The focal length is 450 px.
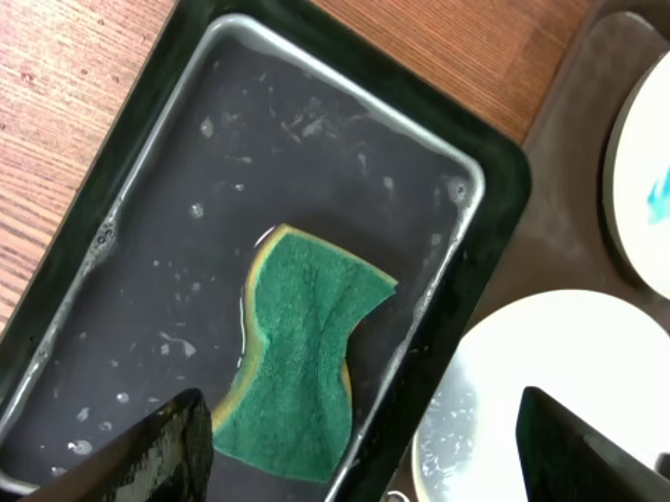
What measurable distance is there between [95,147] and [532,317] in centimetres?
25.4

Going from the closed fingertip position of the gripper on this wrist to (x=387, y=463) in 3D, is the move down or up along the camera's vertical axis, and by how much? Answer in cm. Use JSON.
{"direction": "down", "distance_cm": 7.9}

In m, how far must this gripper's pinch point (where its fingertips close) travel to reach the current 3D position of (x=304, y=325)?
0.124

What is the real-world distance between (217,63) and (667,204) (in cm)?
29.8

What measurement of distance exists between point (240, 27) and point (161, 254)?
0.117 m

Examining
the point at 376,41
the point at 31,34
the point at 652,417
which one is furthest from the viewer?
the point at 652,417

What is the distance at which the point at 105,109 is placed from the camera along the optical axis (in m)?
0.220

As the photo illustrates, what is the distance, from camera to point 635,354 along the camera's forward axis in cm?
29.3

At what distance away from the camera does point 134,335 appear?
22.9cm

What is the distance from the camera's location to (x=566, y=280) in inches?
11.22

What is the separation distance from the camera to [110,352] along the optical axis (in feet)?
0.745

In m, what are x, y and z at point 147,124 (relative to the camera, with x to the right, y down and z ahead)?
(-0.088, -0.059, 0.219)

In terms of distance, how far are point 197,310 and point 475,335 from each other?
153 mm

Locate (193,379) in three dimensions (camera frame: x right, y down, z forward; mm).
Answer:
(-72, 66, 237)

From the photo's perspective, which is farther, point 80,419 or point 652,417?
point 652,417

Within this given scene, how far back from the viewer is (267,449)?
221 millimetres

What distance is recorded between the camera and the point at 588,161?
0.279 meters

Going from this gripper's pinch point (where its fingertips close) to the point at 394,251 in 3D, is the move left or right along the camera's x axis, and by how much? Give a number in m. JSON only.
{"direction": "right", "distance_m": 0.028}

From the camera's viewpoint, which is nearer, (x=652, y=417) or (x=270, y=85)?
(x=270, y=85)

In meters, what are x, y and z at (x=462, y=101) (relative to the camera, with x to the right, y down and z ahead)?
(0.074, -0.087, 0.259)

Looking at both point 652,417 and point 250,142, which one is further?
point 652,417

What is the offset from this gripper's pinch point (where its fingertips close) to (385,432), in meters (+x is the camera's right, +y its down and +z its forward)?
(0.023, 0.066, 0.151)

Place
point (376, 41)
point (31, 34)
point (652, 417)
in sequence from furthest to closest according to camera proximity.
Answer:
point (652, 417), point (376, 41), point (31, 34)

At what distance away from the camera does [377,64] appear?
21.3cm

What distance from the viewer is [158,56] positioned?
0.648ft

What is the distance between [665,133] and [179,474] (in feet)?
1.100

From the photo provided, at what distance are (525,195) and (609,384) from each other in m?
0.162
